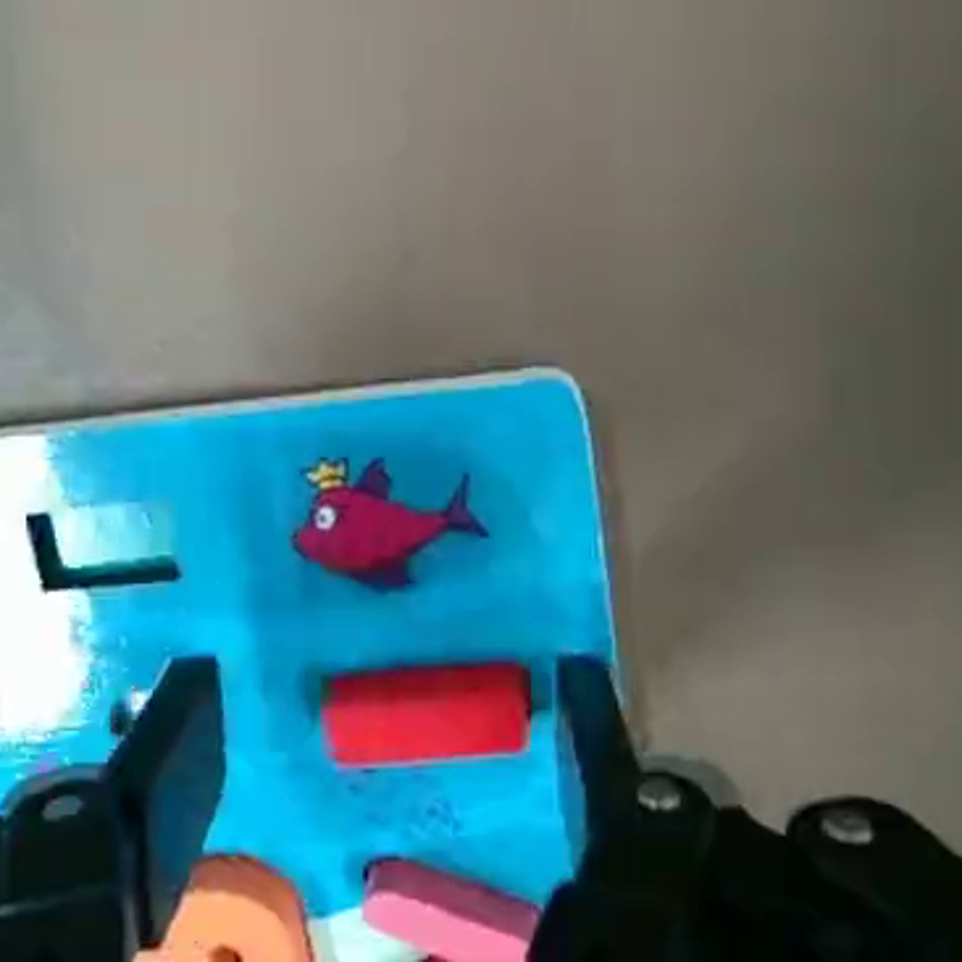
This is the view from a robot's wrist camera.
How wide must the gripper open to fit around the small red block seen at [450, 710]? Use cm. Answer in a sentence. It measures about 1.4 cm.
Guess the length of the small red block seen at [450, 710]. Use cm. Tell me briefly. Probably 3.3 cm.
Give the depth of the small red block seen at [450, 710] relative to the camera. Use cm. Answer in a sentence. The small red block seen at [450, 710] sits about 16.1 cm away.
